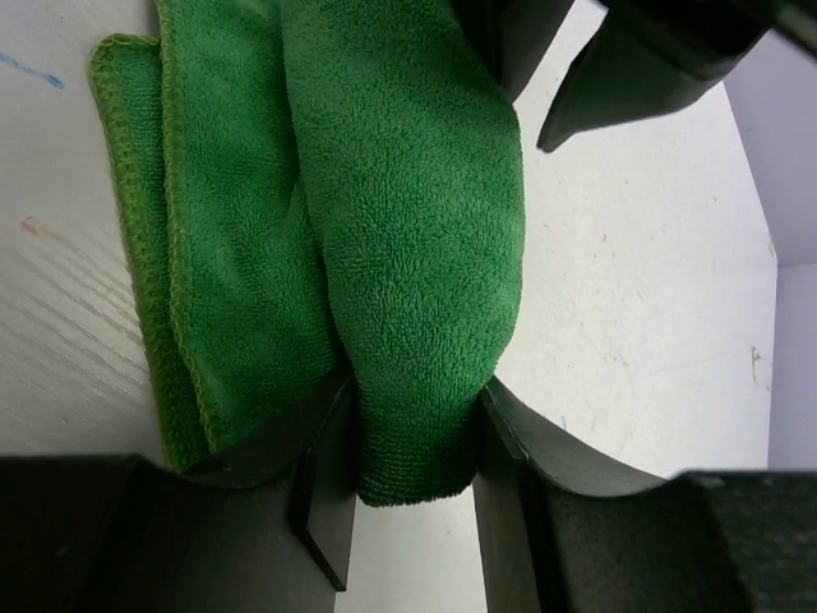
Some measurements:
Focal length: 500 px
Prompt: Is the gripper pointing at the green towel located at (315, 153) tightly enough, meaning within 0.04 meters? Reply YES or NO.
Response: NO

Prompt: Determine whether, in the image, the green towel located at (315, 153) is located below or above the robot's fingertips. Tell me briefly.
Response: The green towel located at (315, 153) appears above the robot's fingertips in the image.

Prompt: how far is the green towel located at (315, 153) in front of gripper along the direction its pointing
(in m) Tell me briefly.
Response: About 0.033 meters along the axis.

